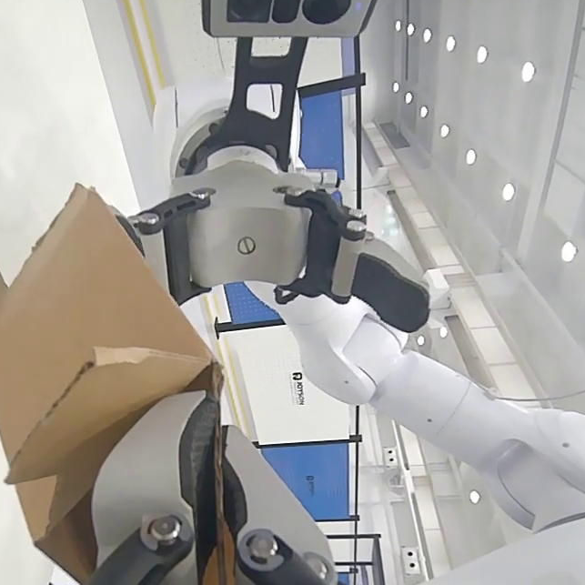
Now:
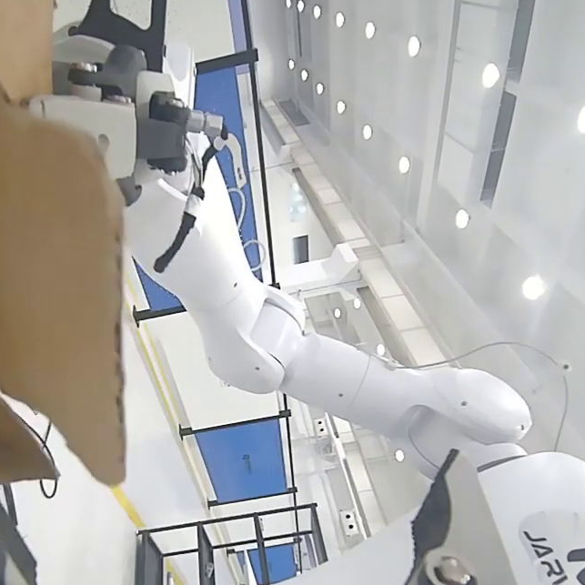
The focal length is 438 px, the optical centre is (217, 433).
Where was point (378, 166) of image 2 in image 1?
[479, 192]
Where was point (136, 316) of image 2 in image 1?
[218, 328]
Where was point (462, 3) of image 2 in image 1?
[583, 30]
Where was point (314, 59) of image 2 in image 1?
[420, 82]
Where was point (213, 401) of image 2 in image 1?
[283, 419]
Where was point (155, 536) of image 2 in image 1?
hidden
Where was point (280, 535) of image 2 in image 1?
[336, 562]
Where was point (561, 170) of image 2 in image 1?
out of view
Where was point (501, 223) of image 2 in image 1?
out of view
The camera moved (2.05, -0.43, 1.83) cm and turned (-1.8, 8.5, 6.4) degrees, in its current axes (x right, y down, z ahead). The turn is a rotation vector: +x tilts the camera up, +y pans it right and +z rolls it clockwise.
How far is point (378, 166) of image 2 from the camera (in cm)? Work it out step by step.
In image 1: (479, 192)
Lens distortion: too large to triangulate
Depth by eye ≈ 565.7 cm
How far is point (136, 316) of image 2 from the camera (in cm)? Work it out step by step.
In image 1: (218, 328)
Lens distortion: small
Without the rotation = (218, 328) rotated by (1.8, -8.5, -6.4) degrees = (140, 316)
Shift in x = 140 - 136 = 4 px, too small to triangulate
Depth by eye ≈ 341.0 cm
